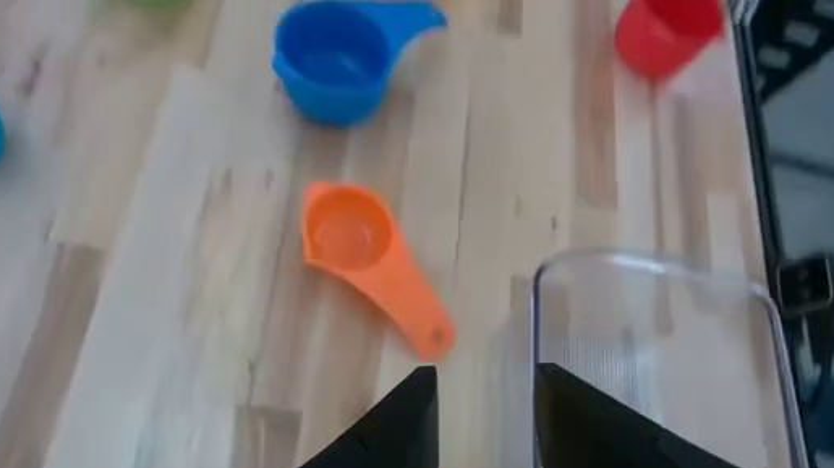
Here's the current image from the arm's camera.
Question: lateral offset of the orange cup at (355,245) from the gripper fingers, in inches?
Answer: left 2.6 inches

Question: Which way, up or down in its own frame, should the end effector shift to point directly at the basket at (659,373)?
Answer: down

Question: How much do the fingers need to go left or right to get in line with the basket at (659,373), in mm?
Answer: right 155 millimetres

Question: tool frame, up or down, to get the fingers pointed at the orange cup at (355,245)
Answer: down

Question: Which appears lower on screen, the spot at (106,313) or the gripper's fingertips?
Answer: the gripper's fingertips

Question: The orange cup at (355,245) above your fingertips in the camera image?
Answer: yes

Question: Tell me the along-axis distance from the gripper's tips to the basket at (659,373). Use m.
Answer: about 0.252 metres

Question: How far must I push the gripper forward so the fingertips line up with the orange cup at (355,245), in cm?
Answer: about 24.5 centimetres

